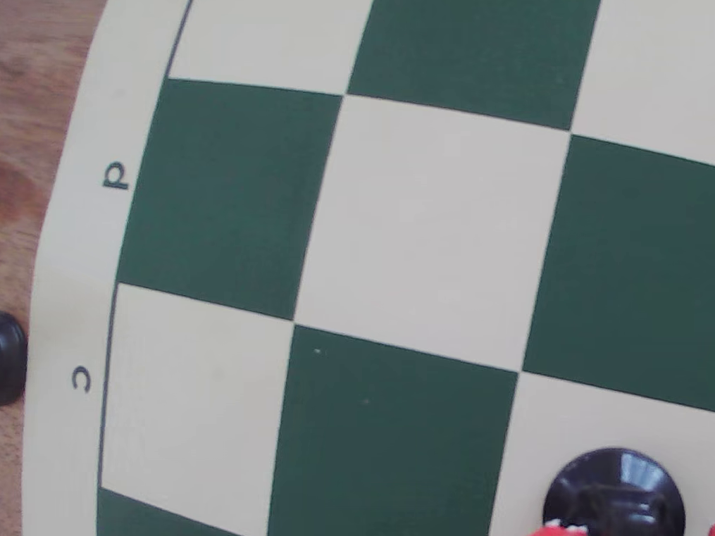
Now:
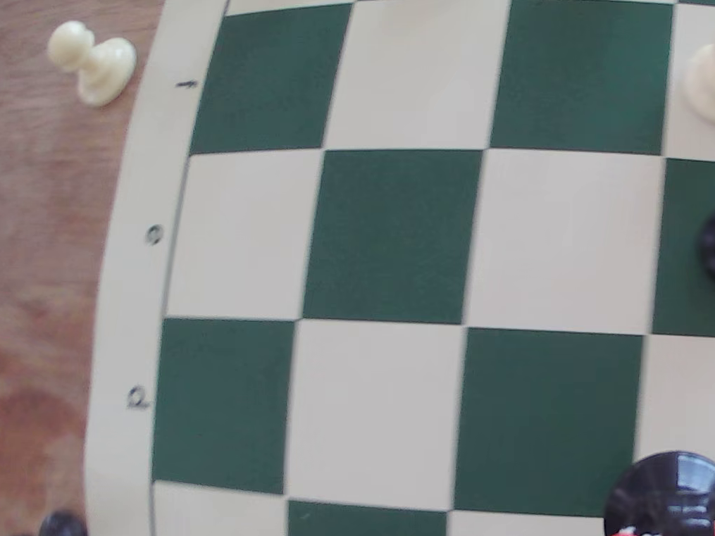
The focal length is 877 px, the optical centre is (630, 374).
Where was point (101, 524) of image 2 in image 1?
[45, 332]
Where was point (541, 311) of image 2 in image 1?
[673, 132]
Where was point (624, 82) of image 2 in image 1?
out of view
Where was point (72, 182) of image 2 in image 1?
out of view
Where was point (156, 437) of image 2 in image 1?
[130, 228]
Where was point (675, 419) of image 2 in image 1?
out of view
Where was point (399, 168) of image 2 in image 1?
out of view
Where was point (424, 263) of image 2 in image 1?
[529, 47]
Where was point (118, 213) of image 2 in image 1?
out of view
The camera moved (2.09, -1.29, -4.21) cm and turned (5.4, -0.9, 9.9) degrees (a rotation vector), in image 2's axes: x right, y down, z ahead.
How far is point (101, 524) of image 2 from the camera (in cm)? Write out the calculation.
In image 1: (45, 332)
Lens distortion: too large to triangulate
Depth by eye ≈ 16.8 cm
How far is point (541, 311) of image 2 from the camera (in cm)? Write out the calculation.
In image 1: (673, 132)
Lens distortion: too large to triangulate
Depth by eye ≈ 17.4 cm
